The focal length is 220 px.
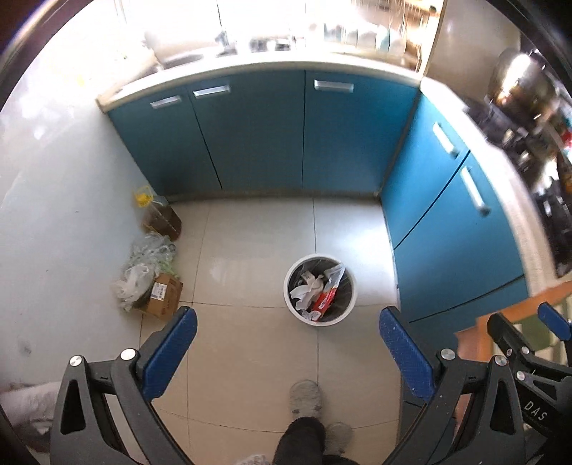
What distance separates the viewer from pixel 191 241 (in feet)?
3.531

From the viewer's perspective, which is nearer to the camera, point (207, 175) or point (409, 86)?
point (409, 86)

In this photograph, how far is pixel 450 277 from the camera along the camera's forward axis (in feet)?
1.548

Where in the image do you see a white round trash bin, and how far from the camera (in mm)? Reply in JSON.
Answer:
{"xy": [290, 282], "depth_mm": 716}

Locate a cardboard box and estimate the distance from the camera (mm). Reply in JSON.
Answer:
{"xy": [162, 294], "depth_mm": 797}

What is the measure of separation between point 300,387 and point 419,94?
1.185m

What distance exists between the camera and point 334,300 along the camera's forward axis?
0.788 metres

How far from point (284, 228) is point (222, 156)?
1.538 feet

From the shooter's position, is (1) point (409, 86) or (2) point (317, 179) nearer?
(1) point (409, 86)

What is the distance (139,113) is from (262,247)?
2.767 feet

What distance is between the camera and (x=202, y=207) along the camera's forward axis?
118.0 centimetres

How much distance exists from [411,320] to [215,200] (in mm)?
1157

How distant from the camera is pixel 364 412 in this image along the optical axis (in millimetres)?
667

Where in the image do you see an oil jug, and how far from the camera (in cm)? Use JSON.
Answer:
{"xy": [158, 215], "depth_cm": 92.3}

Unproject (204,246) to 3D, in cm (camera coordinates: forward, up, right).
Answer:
(106.0, -3.3, -41.7)

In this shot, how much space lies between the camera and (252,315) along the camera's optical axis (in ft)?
2.948

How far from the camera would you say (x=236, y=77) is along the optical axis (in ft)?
1.748

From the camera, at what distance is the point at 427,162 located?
57.1 centimetres

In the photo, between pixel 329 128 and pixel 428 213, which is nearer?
pixel 428 213

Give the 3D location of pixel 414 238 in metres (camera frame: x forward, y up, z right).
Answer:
(0.704, 0.006, 0.481)
